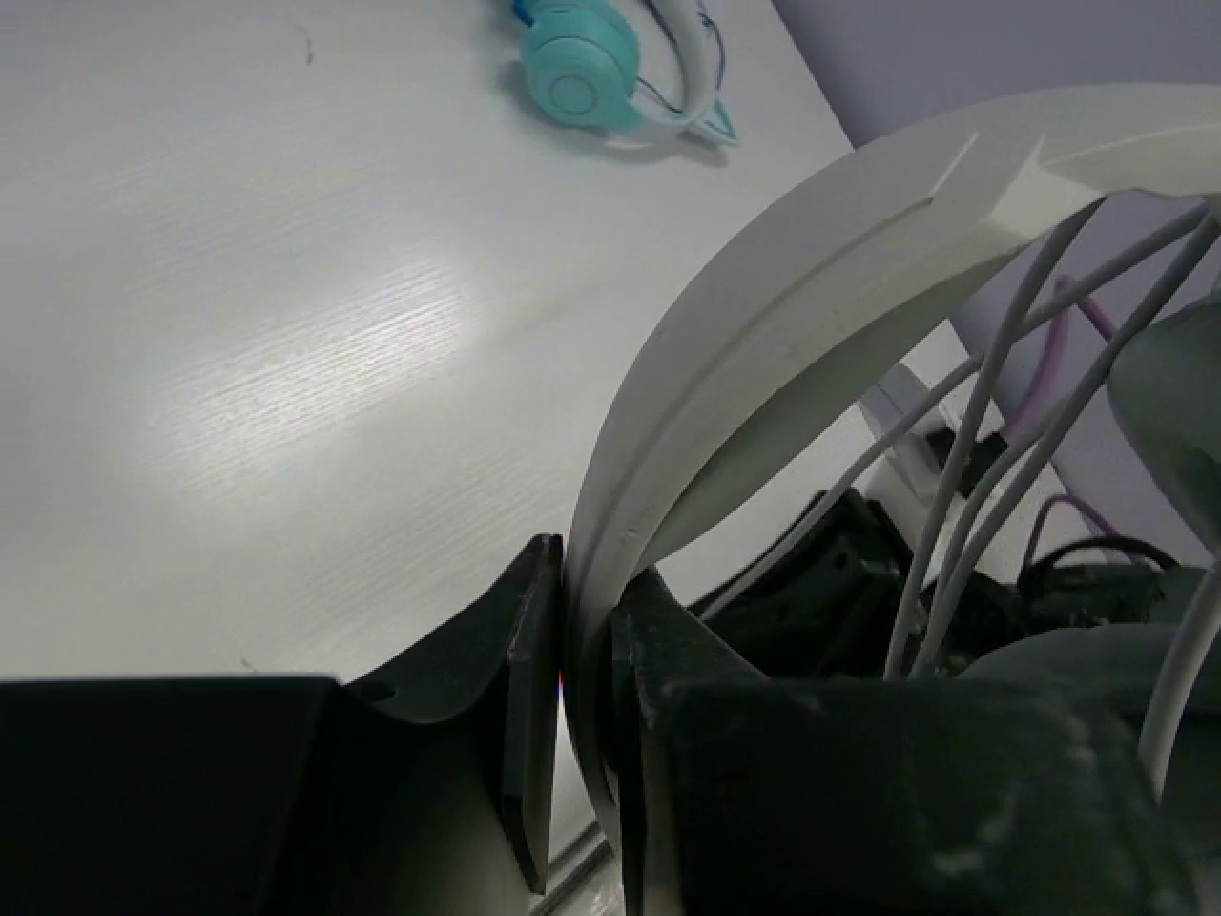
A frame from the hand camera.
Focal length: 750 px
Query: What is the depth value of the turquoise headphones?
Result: about 19.8 inches
